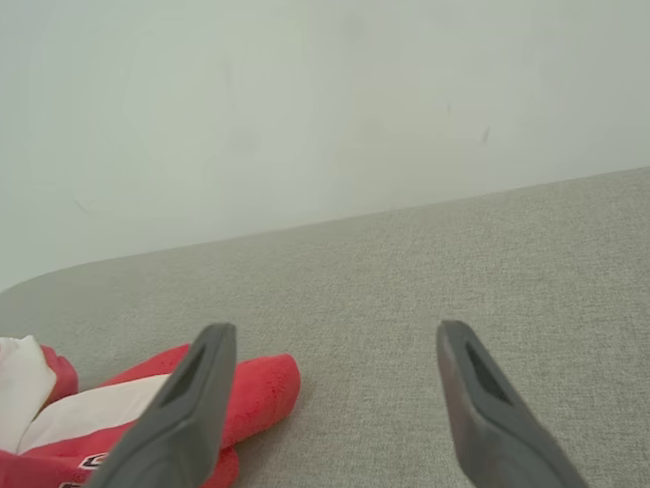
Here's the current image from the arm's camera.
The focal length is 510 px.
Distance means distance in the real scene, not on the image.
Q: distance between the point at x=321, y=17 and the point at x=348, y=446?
42.1 cm

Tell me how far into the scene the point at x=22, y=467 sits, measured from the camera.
15.8 cm

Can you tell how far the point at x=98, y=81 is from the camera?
61.3 cm

